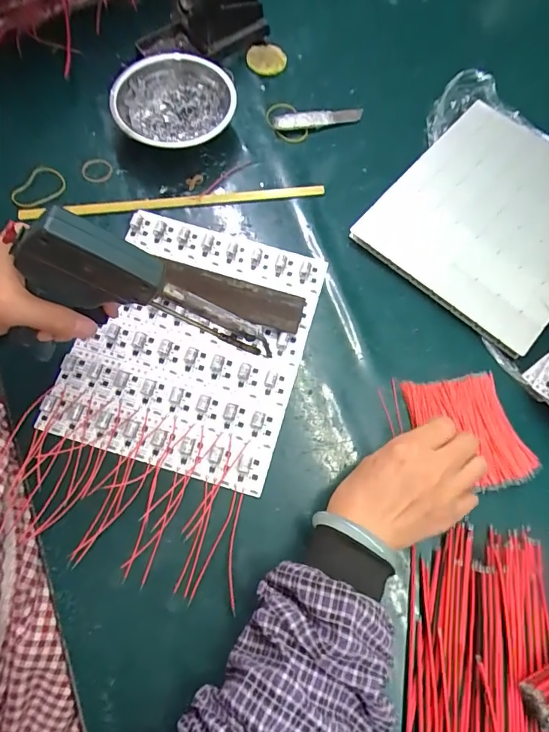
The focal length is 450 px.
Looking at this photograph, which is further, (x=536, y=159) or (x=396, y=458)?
(x=536, y=159)

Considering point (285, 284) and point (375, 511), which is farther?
point (285, 284)

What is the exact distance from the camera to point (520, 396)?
1.411ft

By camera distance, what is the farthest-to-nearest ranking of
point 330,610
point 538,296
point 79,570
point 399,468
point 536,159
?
point 536,159 > point 538,296 > point 79,570 > point 399,468 > point 330,610

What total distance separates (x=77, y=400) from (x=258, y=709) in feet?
0.908

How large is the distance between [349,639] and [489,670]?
142mm

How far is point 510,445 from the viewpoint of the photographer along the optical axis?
15.84 inches

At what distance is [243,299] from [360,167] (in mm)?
209

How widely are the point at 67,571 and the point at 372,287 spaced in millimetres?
367

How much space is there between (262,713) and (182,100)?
1.945ft

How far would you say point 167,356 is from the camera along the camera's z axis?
0.420m

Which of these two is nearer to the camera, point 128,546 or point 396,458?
point 396,458

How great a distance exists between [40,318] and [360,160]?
0.374 m

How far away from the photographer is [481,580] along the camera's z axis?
355 mm

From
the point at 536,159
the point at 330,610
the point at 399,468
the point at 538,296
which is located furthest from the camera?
the point at 536,159

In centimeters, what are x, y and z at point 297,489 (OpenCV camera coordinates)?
(1.9, 10.5, 38.4)

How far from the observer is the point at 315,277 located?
45.8cm

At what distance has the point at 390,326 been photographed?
441mm

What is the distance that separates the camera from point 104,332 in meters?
0.423

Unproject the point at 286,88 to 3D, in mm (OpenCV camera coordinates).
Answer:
(15, -345, 560)

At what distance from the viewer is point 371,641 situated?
279 mm

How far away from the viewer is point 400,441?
1.077ft

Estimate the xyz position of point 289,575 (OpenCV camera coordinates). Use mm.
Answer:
(10, 139, 300)
